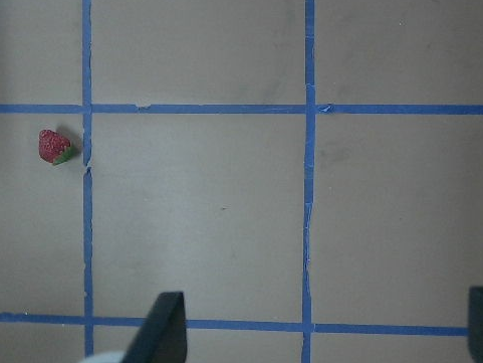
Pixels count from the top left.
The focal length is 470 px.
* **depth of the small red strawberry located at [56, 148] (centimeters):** 49
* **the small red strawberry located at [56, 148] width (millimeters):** 33
